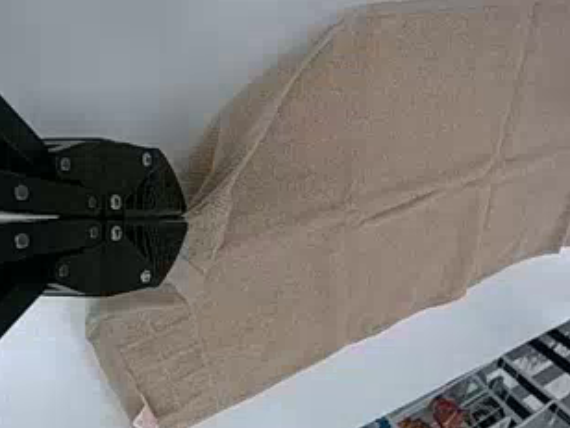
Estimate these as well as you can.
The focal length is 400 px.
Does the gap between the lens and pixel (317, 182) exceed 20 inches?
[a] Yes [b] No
[b] No
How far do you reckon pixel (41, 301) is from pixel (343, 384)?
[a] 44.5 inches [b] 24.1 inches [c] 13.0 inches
[c] 13.0 inches
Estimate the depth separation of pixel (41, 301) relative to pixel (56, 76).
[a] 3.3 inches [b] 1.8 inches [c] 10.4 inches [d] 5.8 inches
[b] 1.8 inches
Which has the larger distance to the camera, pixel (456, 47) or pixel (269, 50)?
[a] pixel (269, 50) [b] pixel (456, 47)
[b] pixel (456, 47)
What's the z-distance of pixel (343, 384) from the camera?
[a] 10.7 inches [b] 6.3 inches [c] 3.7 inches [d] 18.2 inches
[d] 18.2 inches
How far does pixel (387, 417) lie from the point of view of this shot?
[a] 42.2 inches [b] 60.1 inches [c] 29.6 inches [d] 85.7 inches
[b] 60.1 inches
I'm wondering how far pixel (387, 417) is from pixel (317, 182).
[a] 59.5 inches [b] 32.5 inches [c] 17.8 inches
[a] 59.5 inches
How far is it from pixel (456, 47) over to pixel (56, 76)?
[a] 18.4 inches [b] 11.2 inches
[b] 11.2 inches
